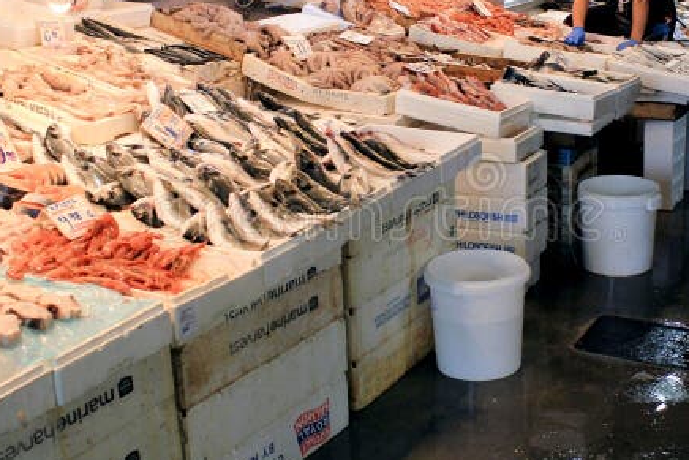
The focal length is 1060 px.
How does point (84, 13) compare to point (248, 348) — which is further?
point (84, 13)

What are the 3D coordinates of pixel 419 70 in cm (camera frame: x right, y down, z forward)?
(47, -99, 651)

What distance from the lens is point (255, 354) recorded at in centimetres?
409

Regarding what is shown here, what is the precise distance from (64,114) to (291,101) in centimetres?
160

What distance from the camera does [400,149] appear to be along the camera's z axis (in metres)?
5.25

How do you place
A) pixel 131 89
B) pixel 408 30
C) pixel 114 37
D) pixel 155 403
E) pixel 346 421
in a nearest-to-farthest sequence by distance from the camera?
pixel 155 403 < pixel 346 421 < pixel 131 89 < pixel 114 37 < pixel 408 30

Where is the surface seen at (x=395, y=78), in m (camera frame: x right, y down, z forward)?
(0.31, -0.93, 6.43)

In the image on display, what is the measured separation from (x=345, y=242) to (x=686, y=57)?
13.6ft

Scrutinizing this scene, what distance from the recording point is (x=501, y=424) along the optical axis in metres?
4.71

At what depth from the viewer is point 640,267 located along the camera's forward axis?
6450mm

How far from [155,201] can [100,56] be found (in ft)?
7.33

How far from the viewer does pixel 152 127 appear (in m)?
5.13

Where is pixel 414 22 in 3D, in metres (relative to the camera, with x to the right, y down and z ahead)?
(0.57, -1.68, 8.50)

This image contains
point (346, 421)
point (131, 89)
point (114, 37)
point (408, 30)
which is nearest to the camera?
point (346, 421)

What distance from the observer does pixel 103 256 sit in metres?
3.80

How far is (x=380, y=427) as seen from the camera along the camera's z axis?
4.75 meters

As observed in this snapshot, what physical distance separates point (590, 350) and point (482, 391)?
75 cm

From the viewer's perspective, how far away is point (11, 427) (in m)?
2.95

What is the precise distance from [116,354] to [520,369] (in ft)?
8.45

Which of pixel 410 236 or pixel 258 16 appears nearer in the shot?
pixel 410 236

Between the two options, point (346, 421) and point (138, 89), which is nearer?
point (346, 421)

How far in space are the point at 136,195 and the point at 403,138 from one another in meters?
1.61

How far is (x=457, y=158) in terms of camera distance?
536 cm
